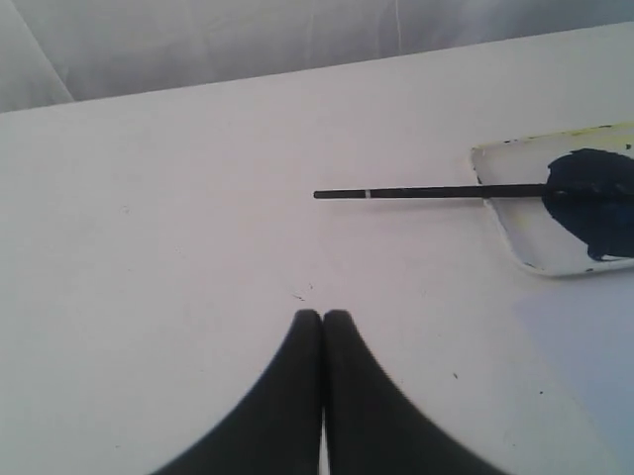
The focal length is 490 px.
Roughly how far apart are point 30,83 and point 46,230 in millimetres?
417

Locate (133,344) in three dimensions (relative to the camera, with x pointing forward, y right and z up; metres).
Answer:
(0.432, -0.160, -0.114)

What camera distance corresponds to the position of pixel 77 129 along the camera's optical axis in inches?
29.94

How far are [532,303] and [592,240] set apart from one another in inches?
3.65

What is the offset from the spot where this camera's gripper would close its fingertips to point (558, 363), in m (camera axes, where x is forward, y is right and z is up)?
(0.241, 0.176, -0.077)

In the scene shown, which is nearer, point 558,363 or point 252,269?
point 558,363

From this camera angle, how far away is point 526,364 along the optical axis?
36.4cm

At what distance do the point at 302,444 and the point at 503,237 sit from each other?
416mm

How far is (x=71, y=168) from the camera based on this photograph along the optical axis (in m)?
0.675

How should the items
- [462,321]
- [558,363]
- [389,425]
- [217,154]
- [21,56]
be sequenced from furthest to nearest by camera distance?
[21,56] > [217,154] > [462,321] > [558,363] > [389,425]

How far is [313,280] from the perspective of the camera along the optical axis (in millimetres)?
455

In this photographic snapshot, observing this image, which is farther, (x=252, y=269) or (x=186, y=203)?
(x=186, y=203)

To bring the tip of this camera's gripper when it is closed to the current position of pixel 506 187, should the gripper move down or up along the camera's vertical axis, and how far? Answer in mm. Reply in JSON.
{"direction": "up", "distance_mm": 59}

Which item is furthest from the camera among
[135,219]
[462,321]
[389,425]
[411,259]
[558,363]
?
[135,219]

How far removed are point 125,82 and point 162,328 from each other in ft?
1.859

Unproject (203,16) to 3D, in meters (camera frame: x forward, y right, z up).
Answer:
(0.785, -0.179, 0.318)

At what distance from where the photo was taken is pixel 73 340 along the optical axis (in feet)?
1.461

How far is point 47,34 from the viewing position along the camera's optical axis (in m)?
0.803

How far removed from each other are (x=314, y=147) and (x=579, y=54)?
0.407 m

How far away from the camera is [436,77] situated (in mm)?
708

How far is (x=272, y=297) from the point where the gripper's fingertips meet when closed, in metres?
0.333

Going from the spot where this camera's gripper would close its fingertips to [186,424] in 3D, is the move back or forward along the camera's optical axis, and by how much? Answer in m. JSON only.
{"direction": "forward", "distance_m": 0.249}

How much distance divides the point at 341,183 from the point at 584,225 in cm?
24.7

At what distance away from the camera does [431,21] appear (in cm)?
79.9

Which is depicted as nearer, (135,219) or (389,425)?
(389,425)

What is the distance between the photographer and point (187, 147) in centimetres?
67.0

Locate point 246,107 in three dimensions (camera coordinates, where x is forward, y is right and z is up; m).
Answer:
(0.733, -0.104, 0.162)
